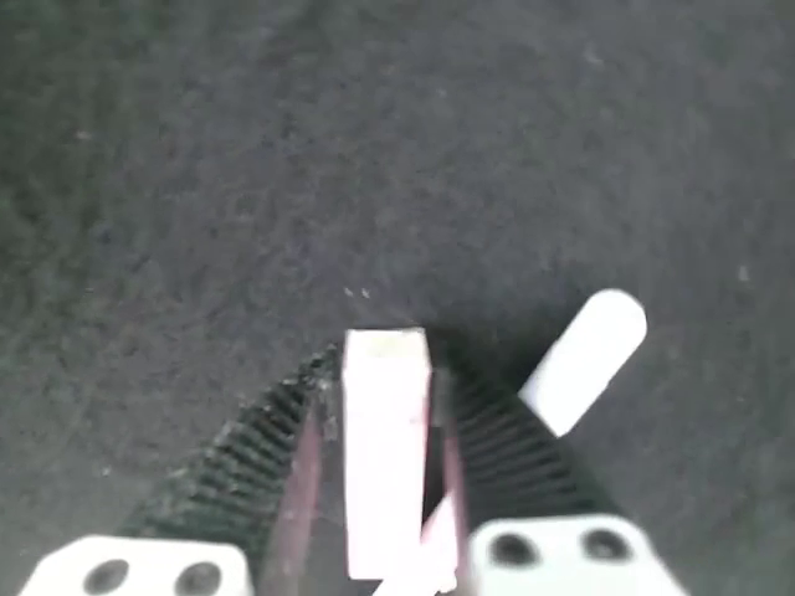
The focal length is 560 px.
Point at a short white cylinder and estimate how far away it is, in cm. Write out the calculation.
Location: (585, 358)
Endpoints: (559, 337), (611, 379)
Apparent span = √((611 - 559)² + (379 - 337)²) = 67 px
True span ≈ 1.4 cm
Depth = focal length × true span / apparent span = 560 × 1.4 / 67 = 11.7 cm
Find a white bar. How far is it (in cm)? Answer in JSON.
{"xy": [385, 458], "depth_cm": 12.3}
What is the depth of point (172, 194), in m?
0.108
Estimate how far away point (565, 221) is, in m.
0.109
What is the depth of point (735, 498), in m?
0.138
